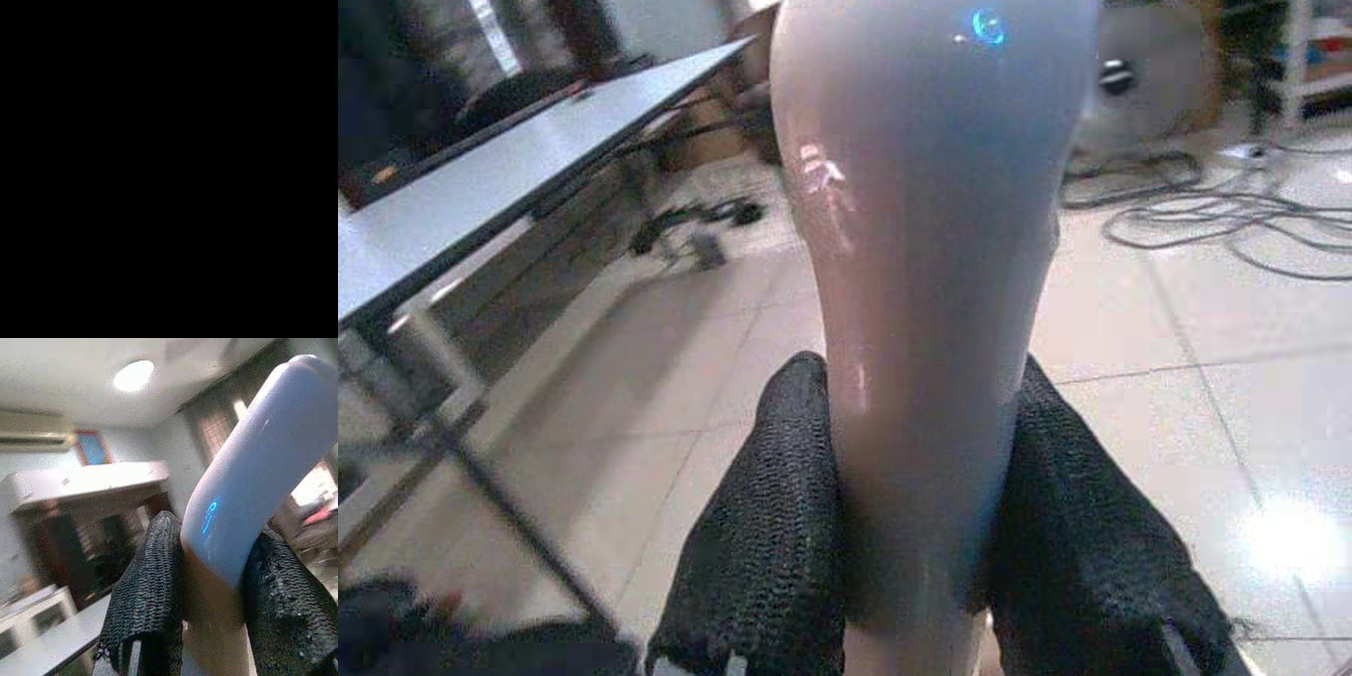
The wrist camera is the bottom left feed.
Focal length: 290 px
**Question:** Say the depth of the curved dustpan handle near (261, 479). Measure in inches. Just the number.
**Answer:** 2.7

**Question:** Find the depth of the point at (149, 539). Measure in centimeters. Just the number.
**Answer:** 7.3

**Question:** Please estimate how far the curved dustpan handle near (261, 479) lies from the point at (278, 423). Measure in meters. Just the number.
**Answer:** 0.014

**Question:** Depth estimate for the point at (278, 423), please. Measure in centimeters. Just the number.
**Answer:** 6.7

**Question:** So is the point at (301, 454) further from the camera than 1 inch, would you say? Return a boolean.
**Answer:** True

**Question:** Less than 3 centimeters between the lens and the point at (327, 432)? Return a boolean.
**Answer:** False

